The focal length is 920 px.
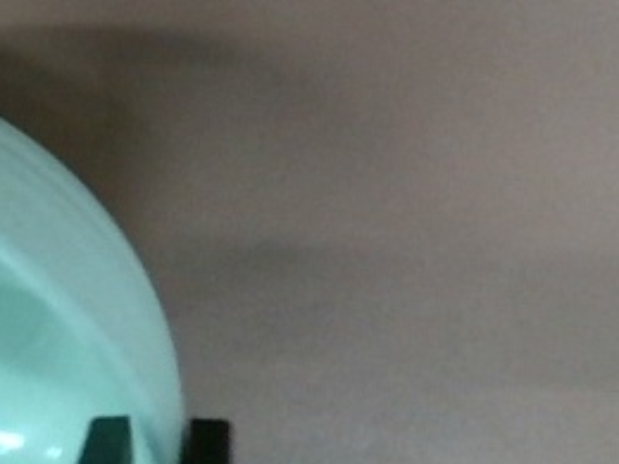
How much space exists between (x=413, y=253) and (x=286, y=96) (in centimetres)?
4.4

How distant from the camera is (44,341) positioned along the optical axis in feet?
0.63

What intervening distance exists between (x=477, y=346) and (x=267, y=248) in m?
0.05

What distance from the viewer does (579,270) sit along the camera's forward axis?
196mm

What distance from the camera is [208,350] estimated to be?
209mm

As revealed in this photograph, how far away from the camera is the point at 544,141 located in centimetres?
17.9

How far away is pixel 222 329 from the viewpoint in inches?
8.08

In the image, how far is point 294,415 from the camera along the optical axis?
21.9 cm

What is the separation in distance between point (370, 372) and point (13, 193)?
104 mm

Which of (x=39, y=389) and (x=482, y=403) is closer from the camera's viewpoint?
(x=39, y=389)

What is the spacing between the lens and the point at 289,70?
6.74 inches

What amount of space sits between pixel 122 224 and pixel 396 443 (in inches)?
3.32

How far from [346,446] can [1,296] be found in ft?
0.29

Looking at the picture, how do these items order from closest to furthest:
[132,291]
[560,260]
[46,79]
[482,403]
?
[132,291] < [46,79] < [560,260] < [482,403]

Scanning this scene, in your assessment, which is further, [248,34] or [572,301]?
[572,301]

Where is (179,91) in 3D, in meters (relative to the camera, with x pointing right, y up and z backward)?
(-0.025, 0.027, -0.174)

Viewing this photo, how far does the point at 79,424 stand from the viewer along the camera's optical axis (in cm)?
19.6

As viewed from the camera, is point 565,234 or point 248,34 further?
point 565,234

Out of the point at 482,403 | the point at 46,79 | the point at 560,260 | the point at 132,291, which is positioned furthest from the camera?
the point at 482,403

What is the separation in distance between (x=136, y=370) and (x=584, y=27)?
98 millimetres

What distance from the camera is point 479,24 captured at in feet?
0.55

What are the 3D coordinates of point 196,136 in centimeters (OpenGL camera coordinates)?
(-2.2, 1.9, -17.9)

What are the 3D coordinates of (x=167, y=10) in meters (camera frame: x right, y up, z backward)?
(-0.026, 0.041, -0.165)
